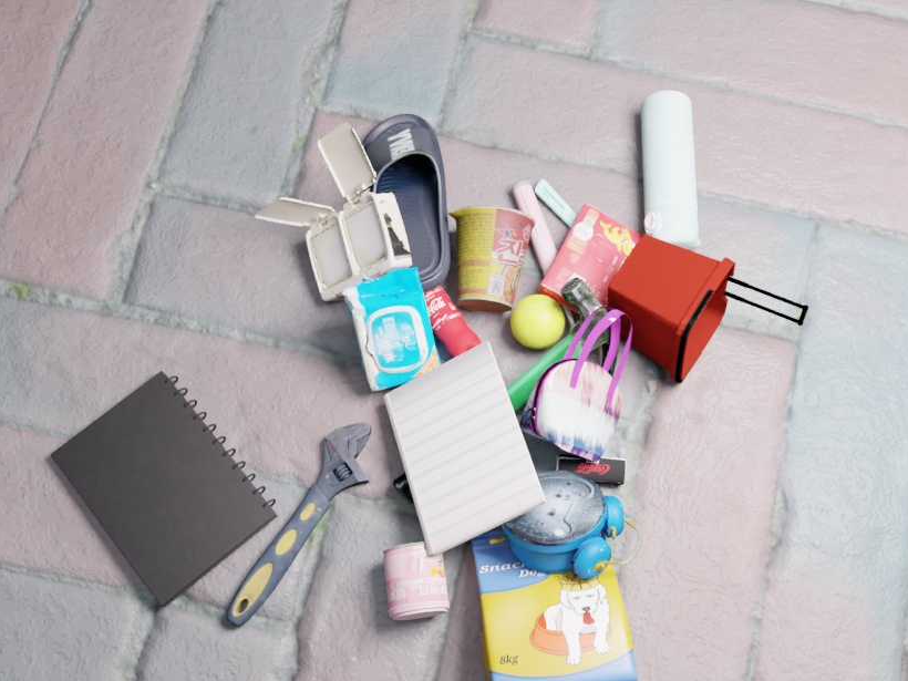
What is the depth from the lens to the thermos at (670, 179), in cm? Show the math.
Edge pixels: (666, 90), (672, 243)
Actual size parallel to the image plane ~ 19.3 cm
Apparent size = sqrt((672 - 666)**2 + (243 - 90)**2) = 153 px
Focal length ~ 1020 px
Depth = focal length * actual size / apparent size = 1020 * 19.3 / 153 = 128.7 cm
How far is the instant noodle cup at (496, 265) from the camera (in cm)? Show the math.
Edge pixels: (491, 207), (491, 312)
Actual size parallel to the image plane ~ 12.7 cm
Apparent size = 312 - 207 = 105 px
Depth = focal length * actual size / apparent size = 1020 * 12.7 / 105 = 123.4 cm
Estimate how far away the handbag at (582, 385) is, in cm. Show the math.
Edge pixels: (623, 312), (556, 446)
Actual size parallel to the image plane ~ 17.1 cm
Apparent size = sqrt((623 - 556)**2 + (446 - 312)**2) = 150 px
Depth = focal length * actual size / apparent size = 1020 * 17.1 / 150 = 116.3 cm
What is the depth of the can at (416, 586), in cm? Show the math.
Edge pixels: (417, 542), (417, 619)
Actual size parallel to the image plane ~ 8.6 cm
Apparent size = 619 - 542 = 77 px
Depth = focal length * actual size / apparent size = 1020 * 8.6 / 77 = 113.9 cm
